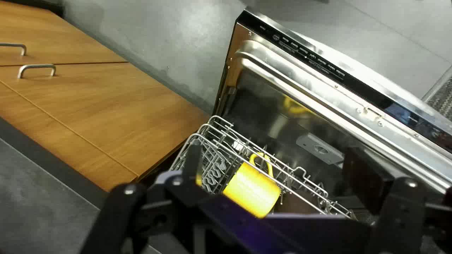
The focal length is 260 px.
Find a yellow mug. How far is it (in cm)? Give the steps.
Pixel: (251, 189)
Edges: (232, 177), (274, 205)
Apparent span = √((274 - 232)² + (205 - 177)²) = 50 px
Real span ≈ 10.1 cm
Distance from the camera = focal length × real span / apparent span = 260 × 10.1 / 50 = 52.5 cm
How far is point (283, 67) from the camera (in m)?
0.474
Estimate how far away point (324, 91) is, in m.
0.468
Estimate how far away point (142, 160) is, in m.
0.617
